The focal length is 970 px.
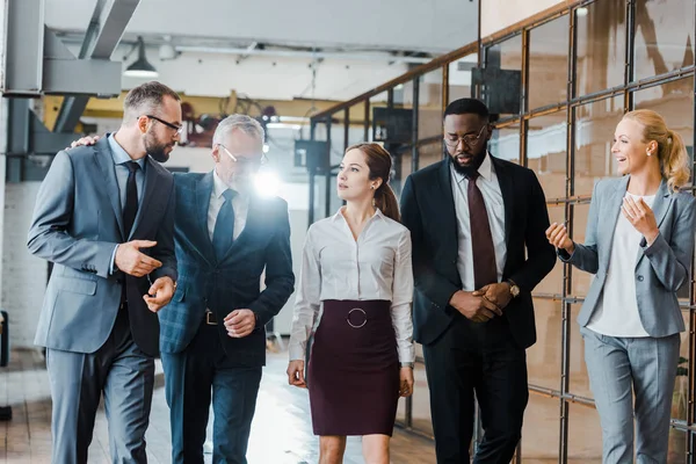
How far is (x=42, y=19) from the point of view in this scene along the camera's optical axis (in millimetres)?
5828

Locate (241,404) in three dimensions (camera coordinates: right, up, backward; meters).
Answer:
(-0.37, -0.60, -3.35)

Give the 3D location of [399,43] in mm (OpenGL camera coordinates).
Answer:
(428, 1562, -8023)

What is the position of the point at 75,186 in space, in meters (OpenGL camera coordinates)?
(-0.86, 0.15, -3.07)

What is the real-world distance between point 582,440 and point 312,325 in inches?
71.7

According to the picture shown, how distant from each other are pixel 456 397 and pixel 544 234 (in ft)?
2.32

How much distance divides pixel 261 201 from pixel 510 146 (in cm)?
232

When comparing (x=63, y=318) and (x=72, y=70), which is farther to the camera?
(x=72, y=70)

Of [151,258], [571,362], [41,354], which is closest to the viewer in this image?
[151,258]

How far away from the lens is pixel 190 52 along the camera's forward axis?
12.8 metres

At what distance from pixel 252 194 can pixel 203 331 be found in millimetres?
518

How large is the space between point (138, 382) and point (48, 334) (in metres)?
0.32

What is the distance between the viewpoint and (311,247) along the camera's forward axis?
347 centimetres

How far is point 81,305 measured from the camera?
10.0 ft

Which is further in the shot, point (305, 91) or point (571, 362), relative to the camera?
point (305, 91)

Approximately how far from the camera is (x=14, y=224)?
14.3 metres

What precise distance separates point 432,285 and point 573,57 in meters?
1.82

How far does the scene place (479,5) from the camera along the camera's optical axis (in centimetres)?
581

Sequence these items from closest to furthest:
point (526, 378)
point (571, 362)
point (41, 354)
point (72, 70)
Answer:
point (526, 378), point (571, 362), point (72, 70), point (41, 354)

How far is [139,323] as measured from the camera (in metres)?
3.11

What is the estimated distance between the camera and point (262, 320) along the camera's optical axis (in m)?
3.40

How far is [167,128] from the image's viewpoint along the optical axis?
3193 millimetres

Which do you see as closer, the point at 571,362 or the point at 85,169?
the point at 85,169
